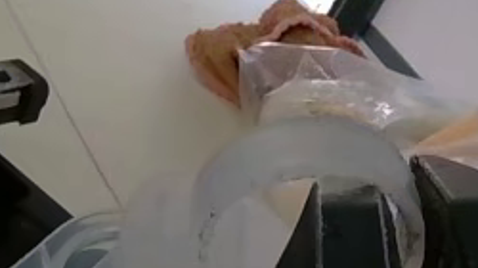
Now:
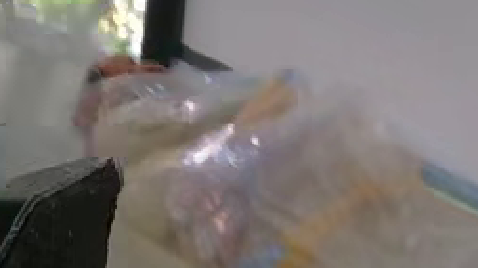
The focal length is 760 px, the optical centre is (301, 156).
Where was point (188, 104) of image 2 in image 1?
[384, 107]
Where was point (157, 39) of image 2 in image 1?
[350, 13]
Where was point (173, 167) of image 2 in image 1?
hidden
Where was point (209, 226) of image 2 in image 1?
hidden
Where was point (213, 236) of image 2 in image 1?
out of view
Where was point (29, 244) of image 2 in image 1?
on the gripper
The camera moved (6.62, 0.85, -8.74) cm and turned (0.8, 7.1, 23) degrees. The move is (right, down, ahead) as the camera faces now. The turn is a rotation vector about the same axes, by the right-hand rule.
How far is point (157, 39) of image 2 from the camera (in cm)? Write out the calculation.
Same point in image 1: (350, 13)
Lens distortion: small
Without the rotation = (350, 13) rotated by (-0.8, -7.1, -23) degrees = (200, 34)
Shift in x = 200 - 157 = 43 px
Pixels from centre = 200 - 301 = -101 px
Depth = (focal length * move right - pixels from centre * move ahead) / shift = (760 * 6.62 - (-101) * (-8.74)) / 43 = (5031.2 - 882.74) / 43 = 4148.46 / 43 = 96.5 cm
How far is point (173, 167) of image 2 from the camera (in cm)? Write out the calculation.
Same point in image 1: hidden, so can't triangulate
Depth by eye ~ 54.8 cm
